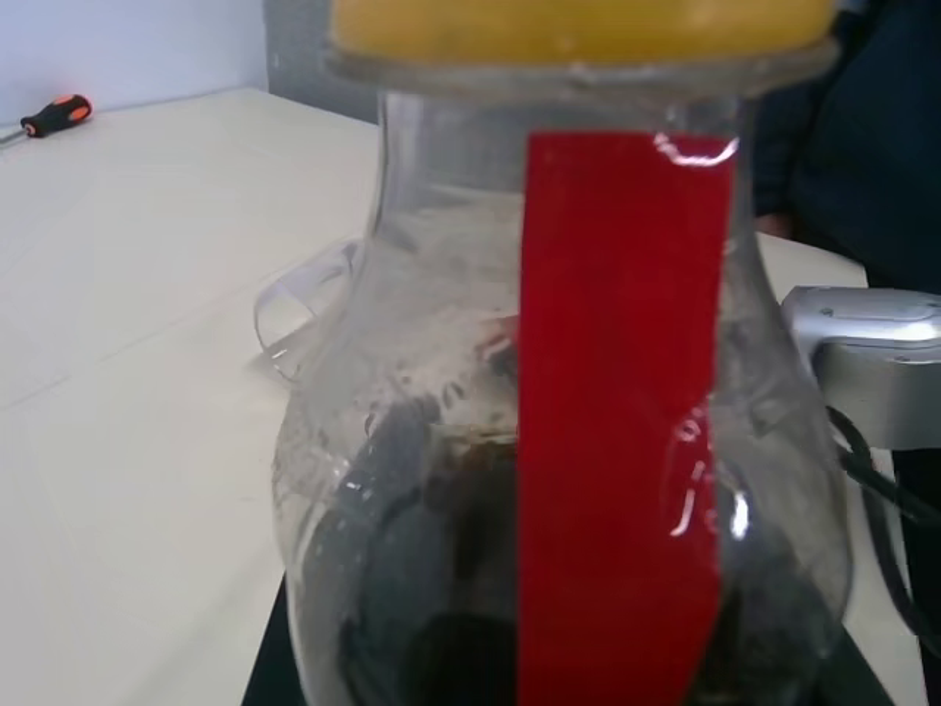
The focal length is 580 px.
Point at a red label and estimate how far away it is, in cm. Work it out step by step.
Pixel: (625, 227)
Edge pixels: (521, 417), (706, 424)
Span in the image = sqrt((706 - 521)^2 + (424 - 417)^2) = 185 px
Actual span ≈ 2.2 cm
Depth = focal length * actual span / span in the image = 580 * 2.2 / 185 = 6.9 cm
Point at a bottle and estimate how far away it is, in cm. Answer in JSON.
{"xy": [560, 481], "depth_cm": 7.0}
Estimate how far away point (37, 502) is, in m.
0.234
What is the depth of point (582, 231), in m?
0.063
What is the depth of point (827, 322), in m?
0.252
